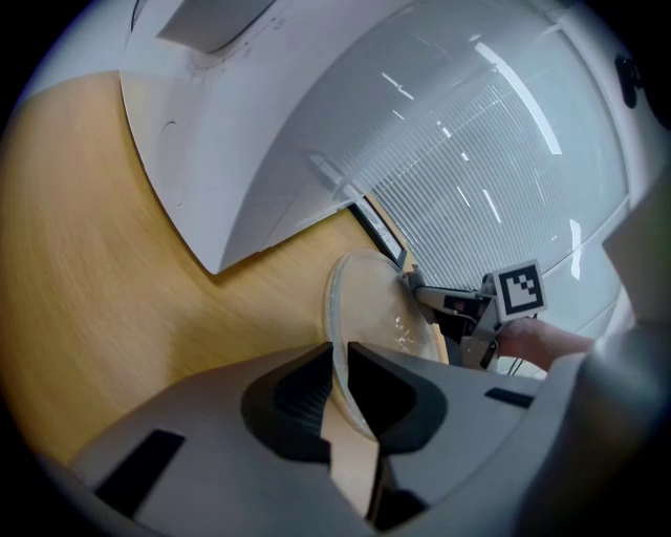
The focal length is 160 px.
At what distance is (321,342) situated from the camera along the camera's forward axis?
114 mm

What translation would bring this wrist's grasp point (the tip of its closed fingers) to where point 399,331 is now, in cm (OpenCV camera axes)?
(7.4, 3.0, 7.8)

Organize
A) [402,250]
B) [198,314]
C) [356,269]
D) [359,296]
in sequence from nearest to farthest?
[198,314], [359,296], [356,269], [402,250]

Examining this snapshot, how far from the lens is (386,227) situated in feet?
1.340

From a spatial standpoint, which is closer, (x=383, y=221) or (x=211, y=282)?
(x=211, y=282)

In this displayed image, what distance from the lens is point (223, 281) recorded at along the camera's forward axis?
0.086 metres

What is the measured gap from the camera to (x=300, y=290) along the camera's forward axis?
0.126 metres

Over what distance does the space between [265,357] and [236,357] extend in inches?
0.67

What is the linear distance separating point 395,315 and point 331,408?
14.5cm

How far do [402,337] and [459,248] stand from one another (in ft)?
2.419

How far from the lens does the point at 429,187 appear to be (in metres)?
0.592

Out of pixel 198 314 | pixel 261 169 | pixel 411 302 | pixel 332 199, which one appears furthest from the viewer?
pixel 411 302

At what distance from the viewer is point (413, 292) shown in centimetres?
26.4

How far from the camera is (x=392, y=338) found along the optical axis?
17.1 centimetres

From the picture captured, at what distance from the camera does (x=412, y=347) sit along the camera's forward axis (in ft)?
0.615

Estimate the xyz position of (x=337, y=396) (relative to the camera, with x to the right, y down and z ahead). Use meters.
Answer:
(0.000, 0.106, 0.108)

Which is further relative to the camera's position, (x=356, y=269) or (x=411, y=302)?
(x=411, y=302)

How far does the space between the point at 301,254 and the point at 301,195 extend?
7.8 cm

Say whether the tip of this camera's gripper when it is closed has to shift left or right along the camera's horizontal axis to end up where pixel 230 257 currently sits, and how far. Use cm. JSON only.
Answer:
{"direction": "left", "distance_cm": 5.7}

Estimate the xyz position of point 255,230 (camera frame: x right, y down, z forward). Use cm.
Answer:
(-3.6, -1.7, 6.5)

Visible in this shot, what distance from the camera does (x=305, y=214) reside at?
0.363ft

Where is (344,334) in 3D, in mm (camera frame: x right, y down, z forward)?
(7, 61, 139)

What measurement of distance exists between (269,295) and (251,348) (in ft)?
0.125

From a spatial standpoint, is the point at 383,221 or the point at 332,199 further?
the point at 383,221

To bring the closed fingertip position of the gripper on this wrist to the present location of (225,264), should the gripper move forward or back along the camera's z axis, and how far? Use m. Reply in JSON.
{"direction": "back", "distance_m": 0.044}

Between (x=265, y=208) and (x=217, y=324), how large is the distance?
6.8 centimetres

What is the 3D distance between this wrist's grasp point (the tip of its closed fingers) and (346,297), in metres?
0.054
